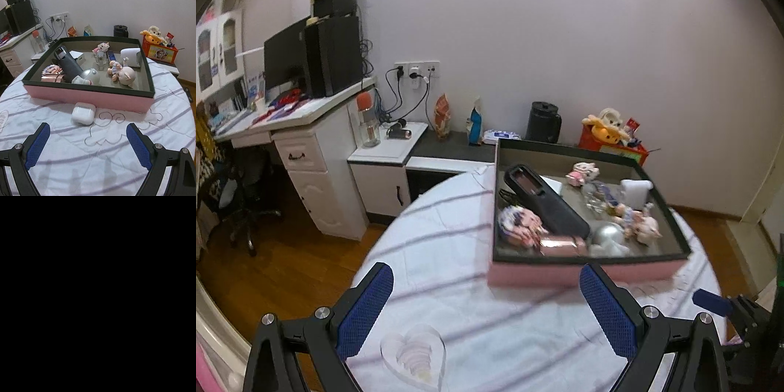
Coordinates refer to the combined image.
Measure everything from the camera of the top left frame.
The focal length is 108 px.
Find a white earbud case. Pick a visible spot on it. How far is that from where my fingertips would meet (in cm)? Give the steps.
Where the fingertips would meet: at (88, 125), depth ≈ 12.9 cm
White earbud case: at (83, 115), depth ≈ 19.3 cm
Ahead = object depth - fingertip depth = 19.3 - 12.9 = 6.4 cm
Right of the fingertips ≈ -0.8 cm
Down from the fingertips ≈ 0.0 cm
Straight-line distance = √(ahead² + right² + down²) = √(6.4² + (-0.8)² + 0.0²) = 6.4 cm
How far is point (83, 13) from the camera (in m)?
0.870
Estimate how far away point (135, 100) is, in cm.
17.7
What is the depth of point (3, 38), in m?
0.989
